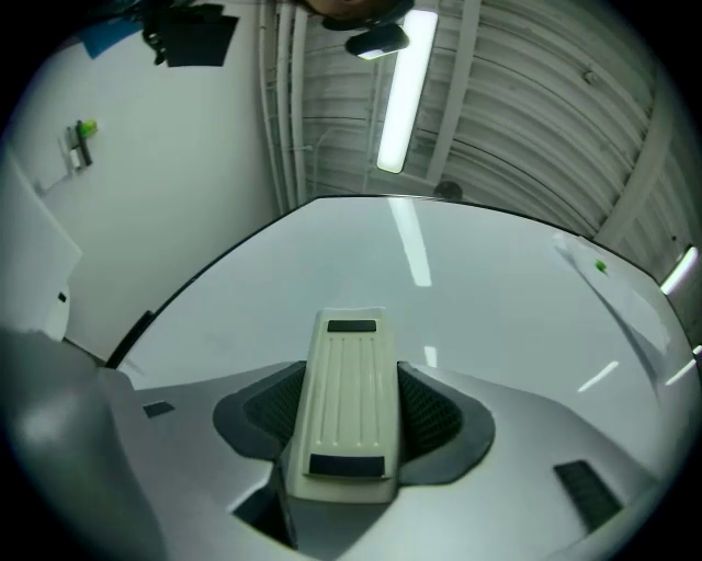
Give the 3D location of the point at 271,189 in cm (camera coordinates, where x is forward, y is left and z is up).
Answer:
(178.6, 99.2, 111.0)

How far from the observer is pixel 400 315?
15.3 centimetres

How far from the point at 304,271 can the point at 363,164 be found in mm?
1668

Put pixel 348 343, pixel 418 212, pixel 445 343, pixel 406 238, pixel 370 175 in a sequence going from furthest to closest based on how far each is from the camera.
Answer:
pixel 370 175 > pixel 418 212 > pixel 406 238 > pixel 445 343 > pixel 348 343

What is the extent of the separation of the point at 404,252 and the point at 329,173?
73.96 inches

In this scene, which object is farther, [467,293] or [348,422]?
[467,293]

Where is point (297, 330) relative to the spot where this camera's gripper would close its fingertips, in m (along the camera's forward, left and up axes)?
(0.047, 0.046, 0.003)

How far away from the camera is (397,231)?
0.273m

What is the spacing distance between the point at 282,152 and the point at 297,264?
1.796m

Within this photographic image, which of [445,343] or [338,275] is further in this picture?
[338,275]

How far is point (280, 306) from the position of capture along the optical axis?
0.591 feet

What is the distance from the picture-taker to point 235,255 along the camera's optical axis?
303 mm

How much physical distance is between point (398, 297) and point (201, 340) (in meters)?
0.236

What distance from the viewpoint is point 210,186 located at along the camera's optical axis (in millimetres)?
1133

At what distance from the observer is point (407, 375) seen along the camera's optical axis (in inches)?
3.19

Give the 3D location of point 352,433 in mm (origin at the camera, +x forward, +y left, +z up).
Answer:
(65, 0, -77)

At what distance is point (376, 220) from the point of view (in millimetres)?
317

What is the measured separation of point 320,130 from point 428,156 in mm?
1107

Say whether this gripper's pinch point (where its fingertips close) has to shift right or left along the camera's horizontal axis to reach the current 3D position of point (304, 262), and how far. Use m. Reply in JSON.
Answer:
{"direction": "left", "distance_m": 0.064}

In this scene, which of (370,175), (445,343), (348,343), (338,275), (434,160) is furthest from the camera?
(370,175)

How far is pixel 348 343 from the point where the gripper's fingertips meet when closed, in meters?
0.016

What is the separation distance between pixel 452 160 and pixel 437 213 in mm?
1280

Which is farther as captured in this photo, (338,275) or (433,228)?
(433,228)

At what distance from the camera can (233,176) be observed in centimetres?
128.6

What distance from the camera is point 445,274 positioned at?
18.1 centimetres

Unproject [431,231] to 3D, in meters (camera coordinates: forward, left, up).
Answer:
(0.261, -0.135, 0.080)

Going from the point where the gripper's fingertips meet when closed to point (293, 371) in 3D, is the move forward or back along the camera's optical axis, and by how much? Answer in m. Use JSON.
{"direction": "back", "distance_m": 0.027}
